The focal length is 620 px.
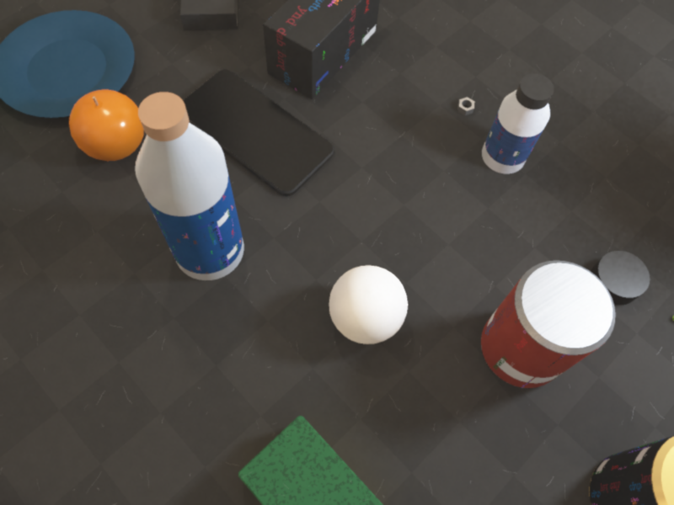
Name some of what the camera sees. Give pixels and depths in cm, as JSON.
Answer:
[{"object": "cap", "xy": [623, 276], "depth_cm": 56.3}, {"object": "ball", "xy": [368, 305], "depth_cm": 49.5}, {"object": "plate", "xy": [62, 61], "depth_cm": 66.7}, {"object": "phone", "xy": [258, 132], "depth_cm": 63.1}]

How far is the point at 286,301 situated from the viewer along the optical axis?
56.2cm

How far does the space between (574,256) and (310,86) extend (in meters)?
0.31

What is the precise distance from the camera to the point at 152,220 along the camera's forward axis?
59.2cm

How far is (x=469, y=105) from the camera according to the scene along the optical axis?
0.66 meters

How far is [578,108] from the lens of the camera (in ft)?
2.20

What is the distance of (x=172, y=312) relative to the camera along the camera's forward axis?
0.55 metres

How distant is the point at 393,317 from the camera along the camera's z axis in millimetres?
502

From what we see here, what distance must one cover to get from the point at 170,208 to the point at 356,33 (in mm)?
330

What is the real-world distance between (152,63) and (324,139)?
21.5 cm

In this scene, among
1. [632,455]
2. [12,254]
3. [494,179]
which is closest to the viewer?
[632,455]

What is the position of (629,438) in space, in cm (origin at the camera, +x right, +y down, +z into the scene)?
(24.6, 15.6, 52.0)

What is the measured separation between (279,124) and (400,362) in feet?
0.89

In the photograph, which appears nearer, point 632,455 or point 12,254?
point 632,455

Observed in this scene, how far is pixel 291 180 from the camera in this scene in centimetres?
60.8

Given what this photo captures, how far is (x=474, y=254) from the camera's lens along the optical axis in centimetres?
58.9

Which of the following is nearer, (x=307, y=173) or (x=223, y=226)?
(x=223, y=226)

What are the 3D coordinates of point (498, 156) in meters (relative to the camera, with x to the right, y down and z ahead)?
(0.159, -0.095, 0.610)
